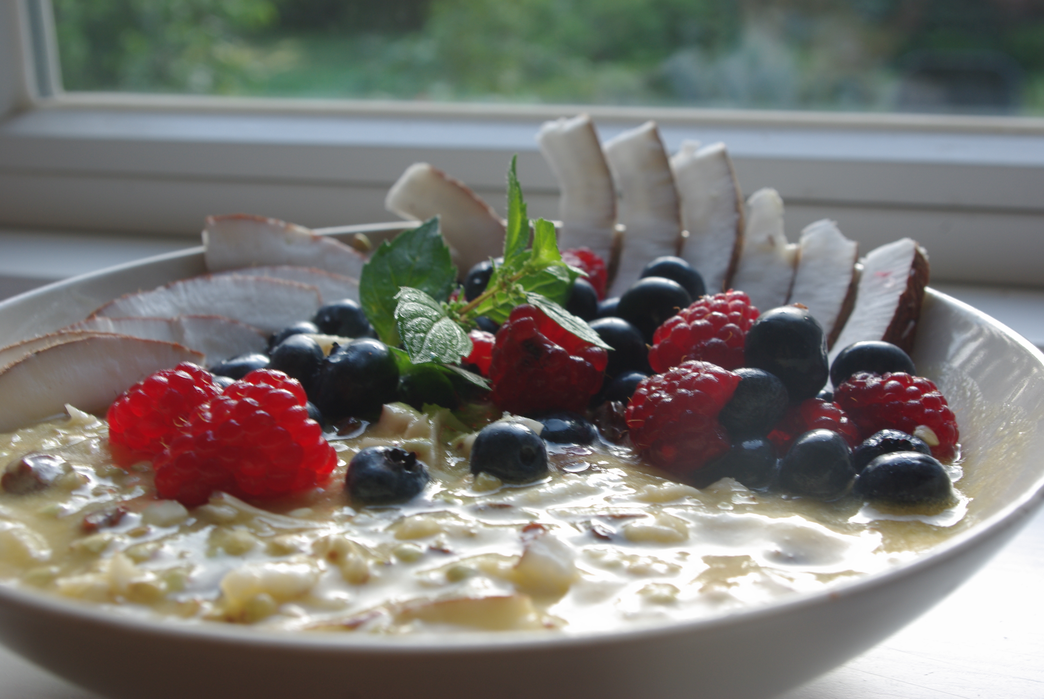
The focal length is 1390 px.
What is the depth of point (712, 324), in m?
0.236
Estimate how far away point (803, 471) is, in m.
0.210
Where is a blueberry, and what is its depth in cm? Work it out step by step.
Position in the image: (904, 480)
Edge pixels: (857, 479), (949, 482)
Size in the image = sqrt((949 - 857)^2 + (482 - 479)^2) = 92 px
Physical size ≈ 1.4 cm
Depth = focal length * physical size / size in the image = 1390 * 1.4 / 92 = 21.2 cm
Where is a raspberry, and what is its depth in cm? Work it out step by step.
Position in the image: (247, 444)
Edge pixels: (155, 475), (316, 423)
Size in the image = sqrt((316 - 155)^2 + (475 - 423)^2) = 169 px
Physical size ≈ 2.5 cm
Depth = focal length * physical size / size in the image = 1390 * 2.5 / 169 = 20.6 cm
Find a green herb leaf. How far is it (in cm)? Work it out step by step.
Position in the image: (405, 271)
Edge pixels: (367, 318), (440, 234)
Size in the image = sqrt((440 - 367)^2 + (318 - 234)^2) = 111 px
Physical size ≈ 2.0 cm
Depth = focal length * physical size / size in the image = 1390 * 2.0 / 111 = 25.0 cm
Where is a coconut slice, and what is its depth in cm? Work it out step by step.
Position in the image: (221, 300)
Edge pixels: (90, 317), (318, 300)
Size in the image = sqrt((318 - 90)^2 + (317 - 300)^2) = 229 px
Physical size ≈ 4.5 cm
Depth = focal length * physical size / size in the image = 1390 * 4.5 / 229 = 27.3 cm
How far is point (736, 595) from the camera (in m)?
0.182
